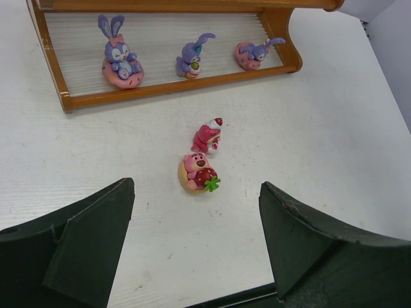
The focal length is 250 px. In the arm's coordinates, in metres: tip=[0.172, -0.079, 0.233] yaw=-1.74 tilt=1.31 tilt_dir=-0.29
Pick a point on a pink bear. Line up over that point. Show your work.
Pink bear: pixel (198, 173)
Going straight down, the gripper lands at: (136, 228)
Error right in the image ≈ 0.072 m
Error up in the image ≈ 0.074 m
Image right, in the arm's axes = (cos(yaw), sin(yaw)) = (cos(-1.74), sin(-1.74)) = (-0.168, -0.986)
Image up, in the arm's axes = (-sin(yaw), cos(yaw)) = (0.986, -0.168)
Move = error right * image right + error up * image up = 0.072 * (-0.168, -0.986) + 0.074 * (0.986, -0.168) = (0.061, -0.083) m
Goal = tip + move = (0.172, -0.079) + (0.061, -0.083) = (0.233, -0.162) m
Length of the move = sqrt(0.061^2 + (-0.083)^2) = 0.103 m
Lined up to begin with (within 0.02 m)? 0.103 >= 0.02, so no
